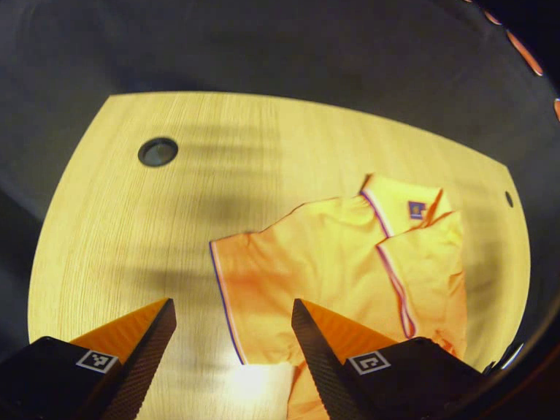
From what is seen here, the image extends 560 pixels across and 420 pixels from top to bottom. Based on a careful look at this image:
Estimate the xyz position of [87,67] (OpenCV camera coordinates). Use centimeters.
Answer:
(-28.9, -26.5, 20.5)

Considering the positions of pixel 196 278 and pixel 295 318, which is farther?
pixel 196 278

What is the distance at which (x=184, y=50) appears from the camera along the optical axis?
0.776 feet

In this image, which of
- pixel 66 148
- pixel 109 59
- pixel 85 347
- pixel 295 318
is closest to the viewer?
pixel 85 347

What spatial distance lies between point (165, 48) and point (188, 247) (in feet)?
1.028

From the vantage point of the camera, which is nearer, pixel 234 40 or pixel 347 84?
pixel 234 40

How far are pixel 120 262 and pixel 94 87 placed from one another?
1.107ft

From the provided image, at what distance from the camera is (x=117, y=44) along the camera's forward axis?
189 millimetres

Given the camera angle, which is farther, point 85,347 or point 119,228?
point 119,228

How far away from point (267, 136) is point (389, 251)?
0.235m

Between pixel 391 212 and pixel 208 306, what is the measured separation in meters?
0.252

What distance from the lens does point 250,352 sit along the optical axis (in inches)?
7.56

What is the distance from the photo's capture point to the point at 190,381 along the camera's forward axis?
16.4cm

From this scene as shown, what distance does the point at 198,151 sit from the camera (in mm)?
282

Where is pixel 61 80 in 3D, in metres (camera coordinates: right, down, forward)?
(-0.334, -0.244, 0.190)

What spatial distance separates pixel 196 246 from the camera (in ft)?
0.758

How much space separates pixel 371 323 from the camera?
22.8cm

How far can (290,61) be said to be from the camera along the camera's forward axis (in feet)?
0.927

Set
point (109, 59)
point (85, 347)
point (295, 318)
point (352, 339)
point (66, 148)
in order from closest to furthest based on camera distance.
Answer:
point (85, 347) → point (352, 339) → point (295, 318) → point (109, 59) → point (66, 148)

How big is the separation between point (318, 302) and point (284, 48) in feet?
1.208

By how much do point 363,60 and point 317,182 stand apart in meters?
0.238

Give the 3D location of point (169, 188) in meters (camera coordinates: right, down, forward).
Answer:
(-0.129, -0.030, 0.253)

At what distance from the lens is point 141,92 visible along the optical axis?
299mm
